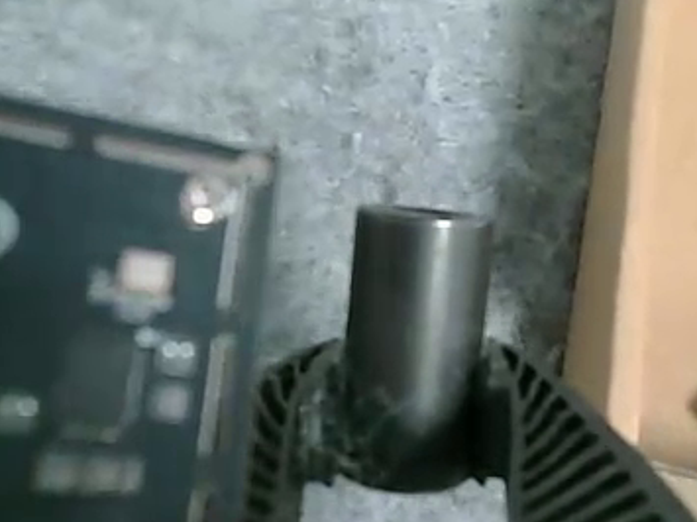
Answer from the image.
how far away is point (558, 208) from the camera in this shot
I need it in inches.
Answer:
The camera is 8.0 in from point (558, 208).
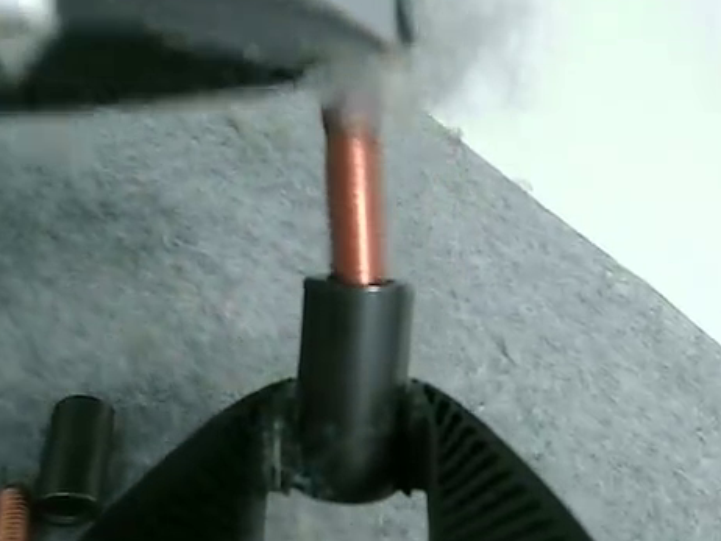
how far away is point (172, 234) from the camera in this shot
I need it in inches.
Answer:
The camera is 12.0 in from point (172, 234).
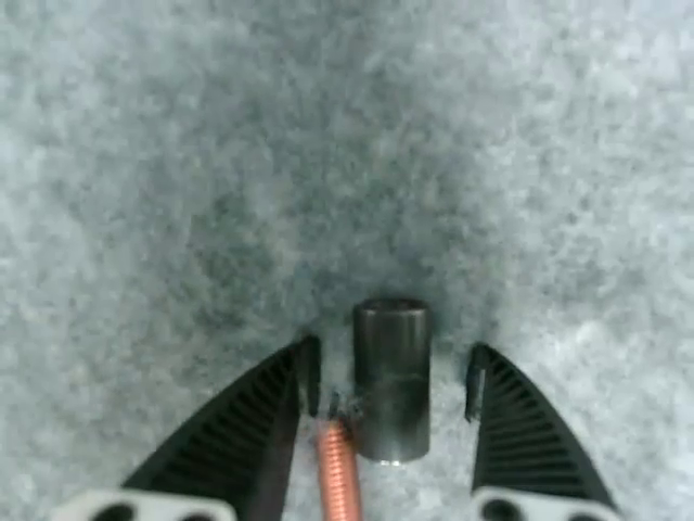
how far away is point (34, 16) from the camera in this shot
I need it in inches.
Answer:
The camera is 4.6 in from point (34, 16).
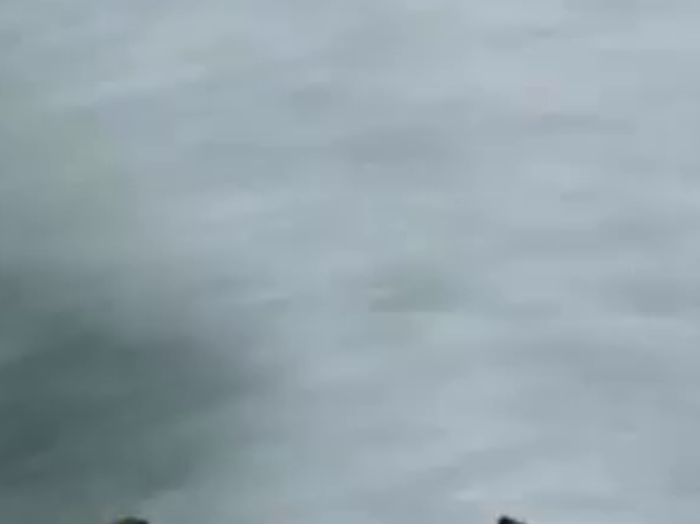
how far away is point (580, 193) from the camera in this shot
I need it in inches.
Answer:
The camera is 8.6 in from point (580, 193).
